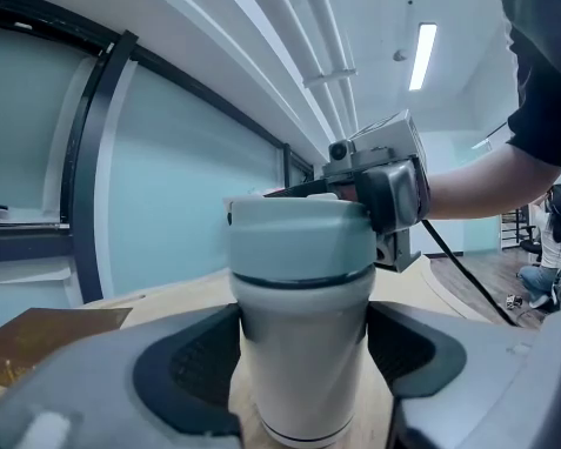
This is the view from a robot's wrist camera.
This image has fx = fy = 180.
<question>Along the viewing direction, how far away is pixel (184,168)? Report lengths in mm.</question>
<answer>roughly 955 mm</answer>
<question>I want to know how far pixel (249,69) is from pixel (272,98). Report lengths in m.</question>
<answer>roughly 0.278 m</answer>
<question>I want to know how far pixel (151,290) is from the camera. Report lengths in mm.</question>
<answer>roughly 460 mm</answer>
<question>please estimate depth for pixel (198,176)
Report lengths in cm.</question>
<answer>roughly 104.6 cm</answer>
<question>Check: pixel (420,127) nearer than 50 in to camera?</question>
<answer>no</answer>
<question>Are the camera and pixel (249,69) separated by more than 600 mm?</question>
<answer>yes</answer>
